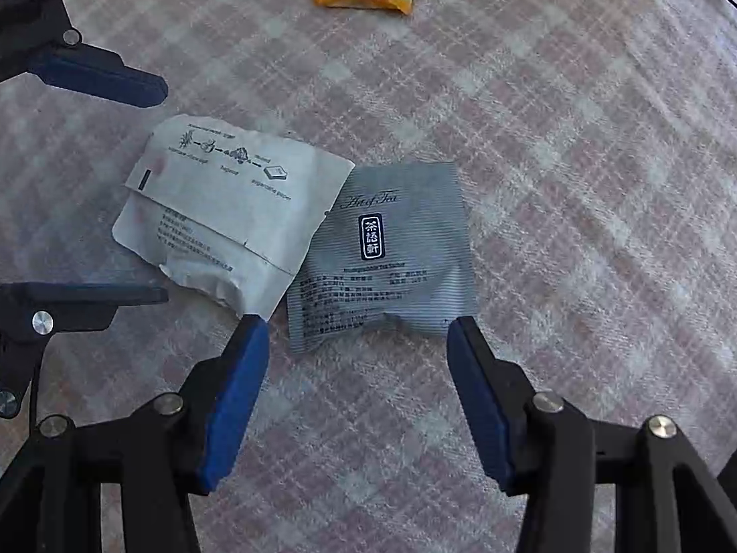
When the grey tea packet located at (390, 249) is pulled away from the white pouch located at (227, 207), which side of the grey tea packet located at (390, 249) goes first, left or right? right
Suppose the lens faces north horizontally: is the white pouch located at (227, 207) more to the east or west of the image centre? west
